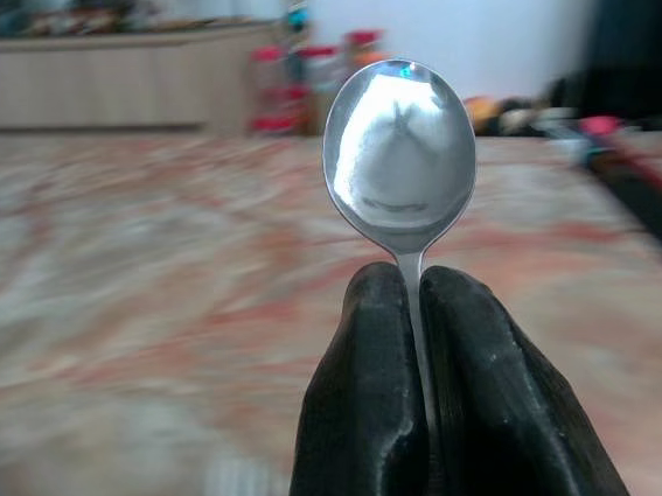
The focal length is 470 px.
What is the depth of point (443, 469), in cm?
6.8
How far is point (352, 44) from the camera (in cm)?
119.2
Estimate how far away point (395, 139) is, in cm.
12.3
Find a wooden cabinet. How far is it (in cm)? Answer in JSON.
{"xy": [107, 86], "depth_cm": 83.2}
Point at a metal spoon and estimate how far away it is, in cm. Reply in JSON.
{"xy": [398, 152], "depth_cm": 12.3}
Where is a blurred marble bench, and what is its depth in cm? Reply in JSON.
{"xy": [140, 280], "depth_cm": 36.9}
